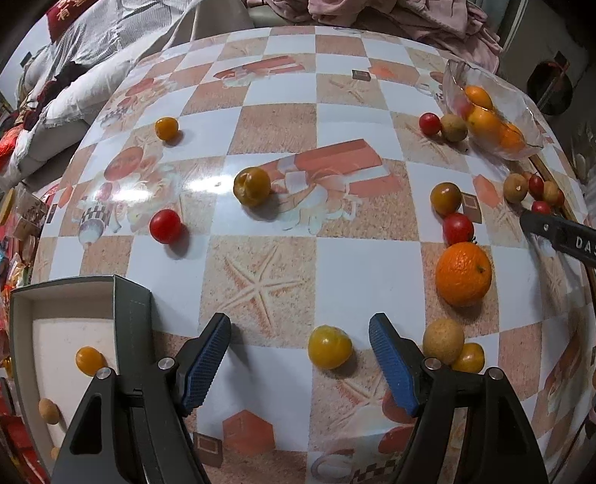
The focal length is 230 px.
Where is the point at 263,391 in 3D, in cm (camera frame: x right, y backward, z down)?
(-1.8, -10.6, 7.9)

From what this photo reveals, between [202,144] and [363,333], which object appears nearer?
[363,333]

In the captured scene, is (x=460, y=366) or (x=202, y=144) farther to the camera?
(x=202, y=144)

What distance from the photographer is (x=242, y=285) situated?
0.127 meters

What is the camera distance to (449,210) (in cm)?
12.8

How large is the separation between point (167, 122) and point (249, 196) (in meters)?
0.118

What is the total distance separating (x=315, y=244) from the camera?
13.4 cm

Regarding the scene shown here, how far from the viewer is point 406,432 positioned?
0.092 metres

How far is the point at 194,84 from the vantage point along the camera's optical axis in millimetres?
208

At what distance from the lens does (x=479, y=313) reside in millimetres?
114

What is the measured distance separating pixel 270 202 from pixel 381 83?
0.185 meters

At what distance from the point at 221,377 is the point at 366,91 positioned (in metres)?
0.259

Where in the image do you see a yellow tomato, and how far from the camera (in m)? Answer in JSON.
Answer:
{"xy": [329, 346], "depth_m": 0.098}

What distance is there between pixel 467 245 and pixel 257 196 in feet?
0.403

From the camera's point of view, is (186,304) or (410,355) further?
(186,304)

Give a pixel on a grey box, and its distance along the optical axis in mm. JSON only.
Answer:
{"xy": [132, 318], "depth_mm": 101}

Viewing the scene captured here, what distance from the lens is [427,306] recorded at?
4.68 inches

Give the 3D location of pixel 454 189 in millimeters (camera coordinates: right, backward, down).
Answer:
(100, -124, -35)

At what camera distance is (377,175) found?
0.150 m
